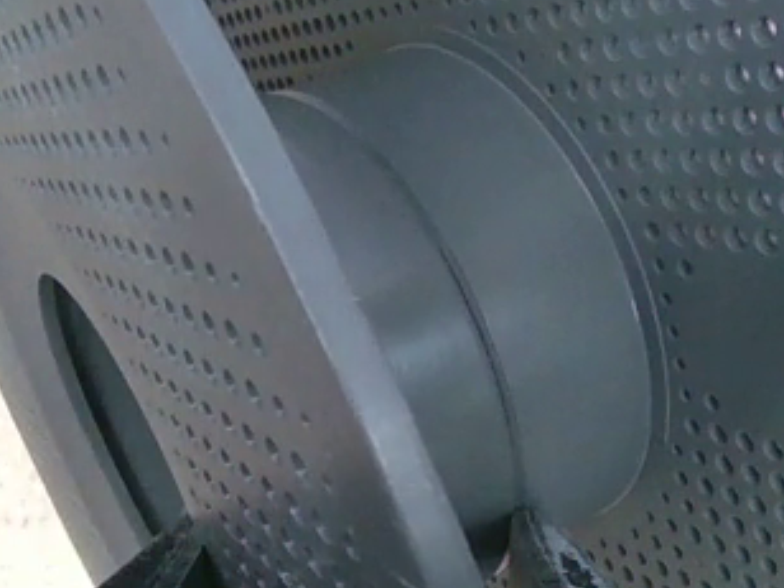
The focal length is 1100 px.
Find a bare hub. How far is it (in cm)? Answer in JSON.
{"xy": [456, 291], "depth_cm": 13.4}
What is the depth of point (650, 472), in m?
0.15
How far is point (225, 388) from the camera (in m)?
0.09
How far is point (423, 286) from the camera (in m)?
0.13
